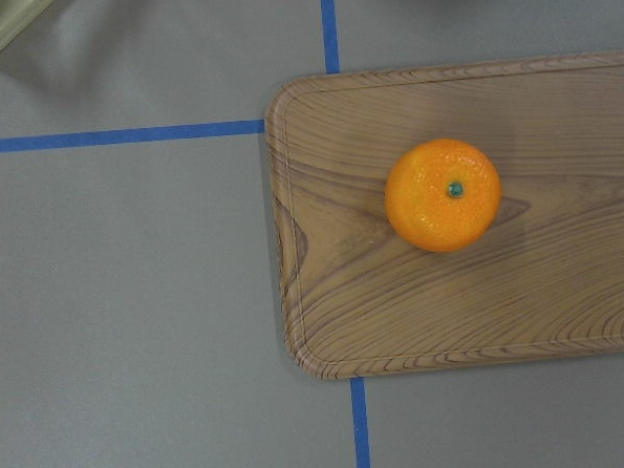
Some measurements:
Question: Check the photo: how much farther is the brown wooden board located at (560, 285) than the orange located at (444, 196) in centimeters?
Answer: 5.5 centimetres

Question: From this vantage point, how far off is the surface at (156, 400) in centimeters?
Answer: 35.7 centimetres

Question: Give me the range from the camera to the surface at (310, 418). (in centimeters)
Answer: 35.7 centimetres

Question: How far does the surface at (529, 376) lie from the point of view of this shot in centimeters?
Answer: 36.0 centimetres

